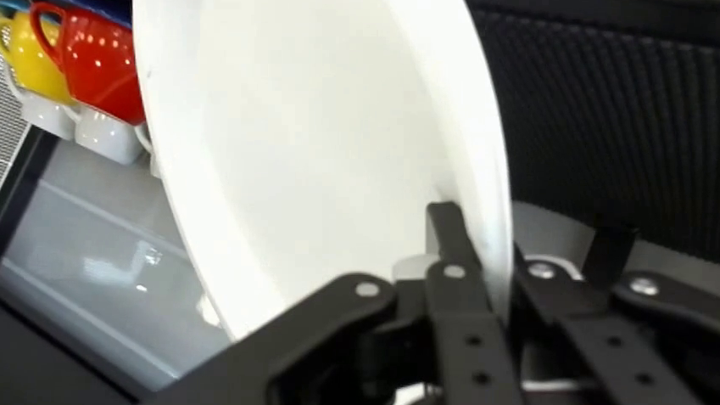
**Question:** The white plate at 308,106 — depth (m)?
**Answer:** 0.212 metres

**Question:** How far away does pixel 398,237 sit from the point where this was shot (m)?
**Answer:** 0.199 metres

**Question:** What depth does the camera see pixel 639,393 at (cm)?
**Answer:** 8.6 centimetres

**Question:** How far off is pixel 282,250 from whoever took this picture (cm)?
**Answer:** 25.1 centimetres

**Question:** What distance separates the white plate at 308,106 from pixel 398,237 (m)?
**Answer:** 0.055 metres

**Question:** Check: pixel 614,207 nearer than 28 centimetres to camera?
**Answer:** No

